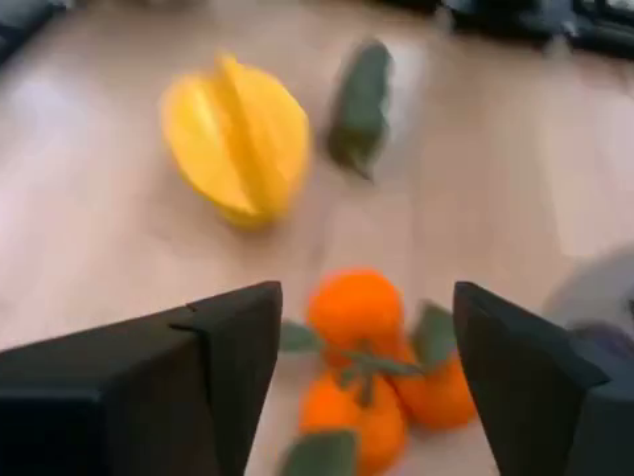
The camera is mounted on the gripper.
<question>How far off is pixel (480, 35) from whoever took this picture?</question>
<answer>16.2 inches</answer>
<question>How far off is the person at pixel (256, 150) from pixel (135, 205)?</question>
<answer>No person in this image</answer>
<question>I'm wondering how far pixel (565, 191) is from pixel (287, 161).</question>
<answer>8.1 inches</answer>
